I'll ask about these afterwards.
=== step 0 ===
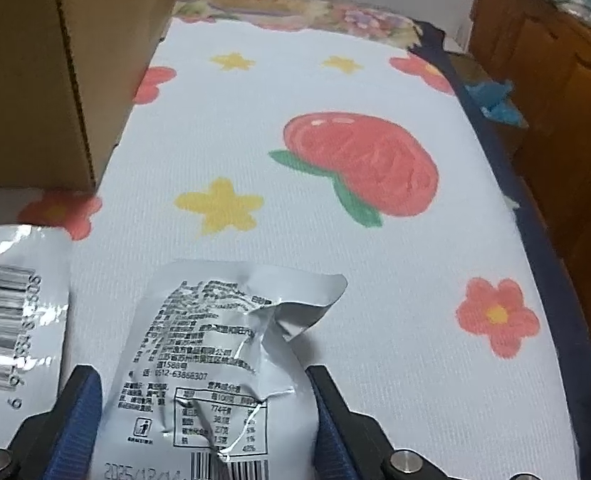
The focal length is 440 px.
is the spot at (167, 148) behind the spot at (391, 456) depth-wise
Yes

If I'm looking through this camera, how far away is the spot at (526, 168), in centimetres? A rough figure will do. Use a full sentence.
The image puts the spot at (526, 168) at a depth of 144 cm.

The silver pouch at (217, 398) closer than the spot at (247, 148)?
Yes

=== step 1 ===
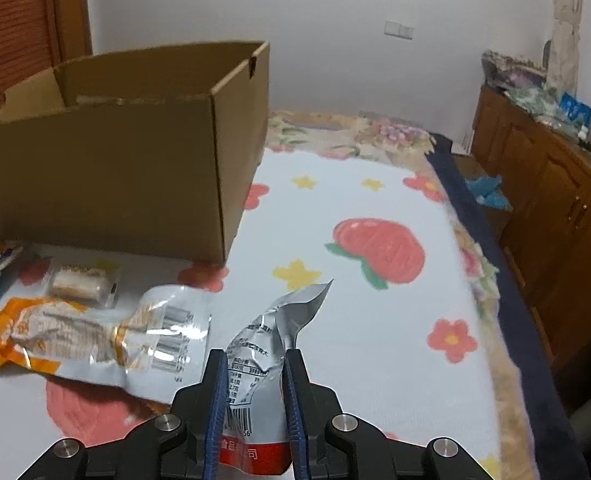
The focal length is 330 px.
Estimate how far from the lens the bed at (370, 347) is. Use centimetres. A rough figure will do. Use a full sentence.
In this image, the depth of the bed at (370, 347) is roughly 19 cm.

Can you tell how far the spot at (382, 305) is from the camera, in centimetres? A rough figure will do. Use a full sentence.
The z-distance from the camera to the spot at (382, 305) is 22 cm.

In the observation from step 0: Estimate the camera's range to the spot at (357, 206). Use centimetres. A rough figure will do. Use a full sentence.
Looking through the camera, the spot at (357, 206) is about 18 cm away.

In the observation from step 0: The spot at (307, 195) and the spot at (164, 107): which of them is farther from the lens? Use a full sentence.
Checking the spot at (307, 195) against the spot at (164, 107), the farther from the camera turns out to be the spot at (164, 107).

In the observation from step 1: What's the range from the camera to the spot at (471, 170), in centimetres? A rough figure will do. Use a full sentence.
Looking through the camera, the spot at (471, 170) is about 167 cm away.

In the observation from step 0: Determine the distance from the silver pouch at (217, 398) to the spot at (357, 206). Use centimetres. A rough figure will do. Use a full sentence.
The actual distance between the silver pouch at (217, 398) and the spot at (357, 206) is close to 11 cm.

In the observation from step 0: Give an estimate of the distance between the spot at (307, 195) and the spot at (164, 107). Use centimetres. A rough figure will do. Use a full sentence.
In the real scene, the spot at (307, 195) and the spot at (164, 107) are separated by 9 cm, point to point.

